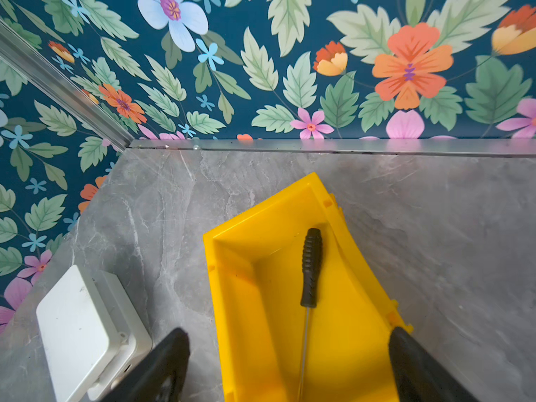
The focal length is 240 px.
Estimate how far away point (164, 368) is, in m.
0.077
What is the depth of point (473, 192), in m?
0.234
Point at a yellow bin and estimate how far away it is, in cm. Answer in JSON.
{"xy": [254, 245], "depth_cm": 24.7}
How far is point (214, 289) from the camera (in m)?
0.192
